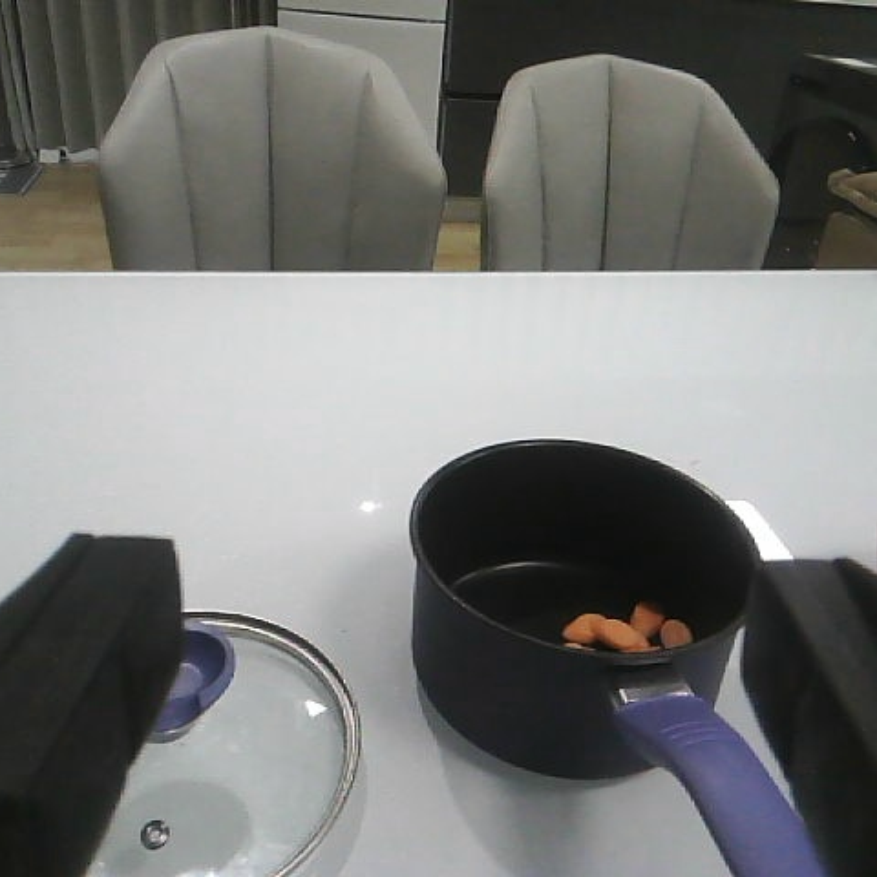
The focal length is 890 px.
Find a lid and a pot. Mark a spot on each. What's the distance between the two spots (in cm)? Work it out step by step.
Lid: at (238, 795), depth: about 39.7 cm
Pot: at (543, 530), depth: about 52.8 cm
Offset in the image plane: about 17.5 cm
Depth offset = 52.8 - 39.7 = 13.1 cm
Distance = sqrt(offset in the image plane^2 + depth offset^2) = sqrt(17.5^2 + 13.1^2) = 21.9 cm
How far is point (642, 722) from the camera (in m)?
0.343
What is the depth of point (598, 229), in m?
1.459
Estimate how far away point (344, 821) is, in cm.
39.1
